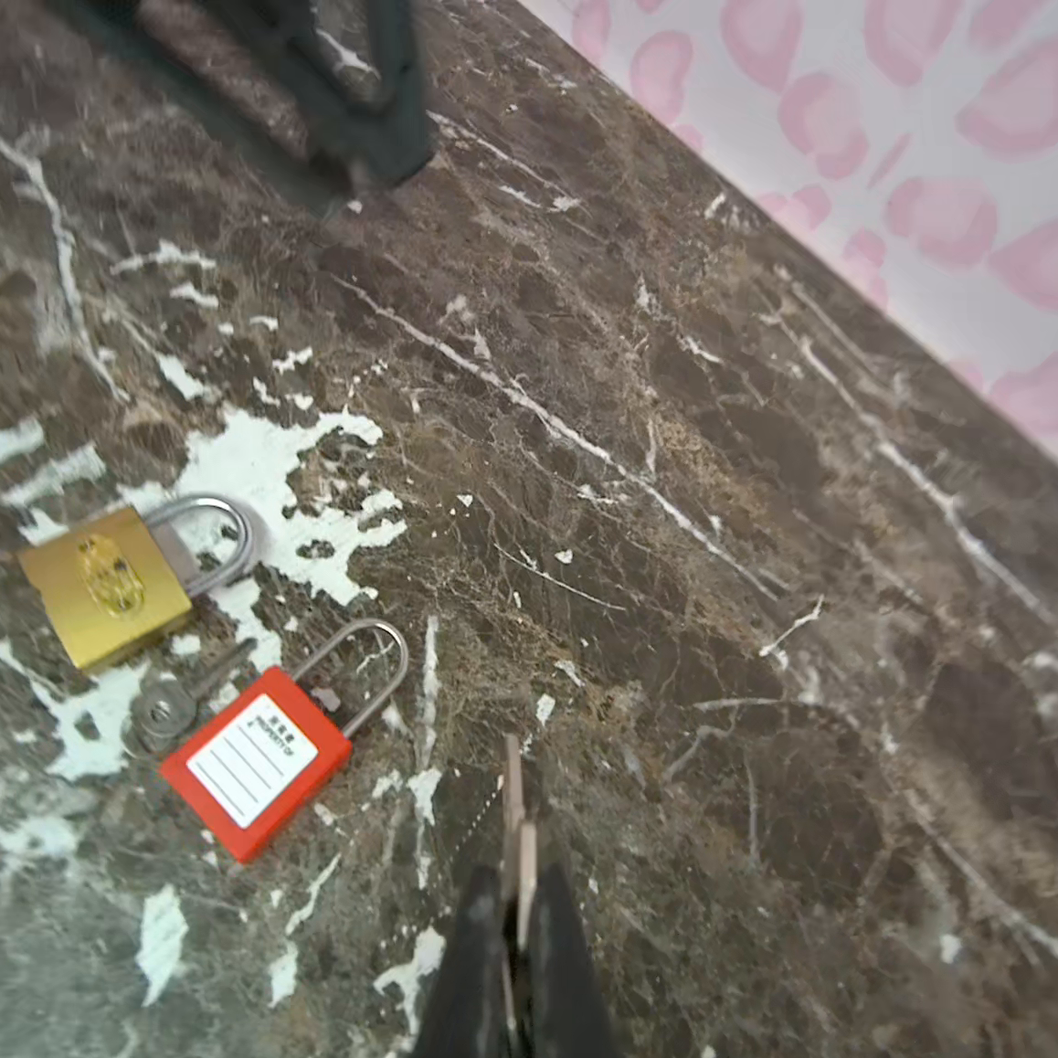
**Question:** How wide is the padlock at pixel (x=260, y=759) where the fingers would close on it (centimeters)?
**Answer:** 3.9

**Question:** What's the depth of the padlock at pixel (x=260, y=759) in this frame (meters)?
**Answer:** 0.198

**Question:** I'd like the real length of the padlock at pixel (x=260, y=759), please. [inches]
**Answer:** 3.5

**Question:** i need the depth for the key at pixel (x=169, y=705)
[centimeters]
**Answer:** 21.4

